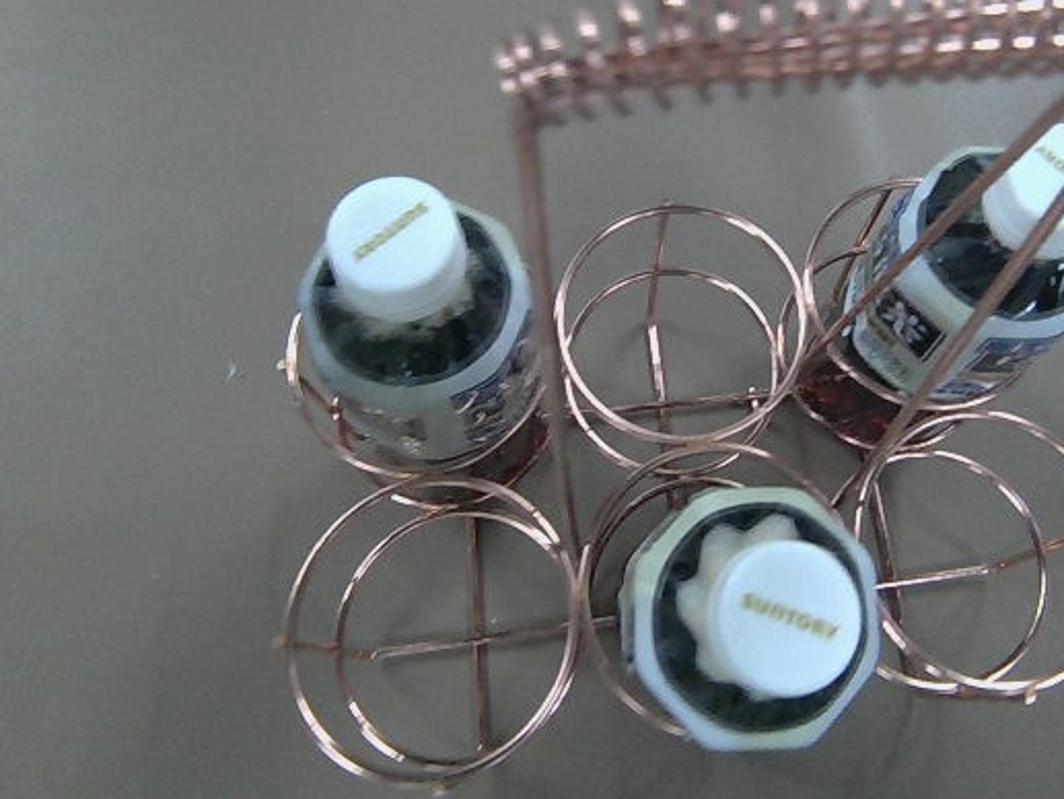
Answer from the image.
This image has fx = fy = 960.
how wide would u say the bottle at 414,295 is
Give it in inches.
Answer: 2.3
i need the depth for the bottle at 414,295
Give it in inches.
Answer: 8.9
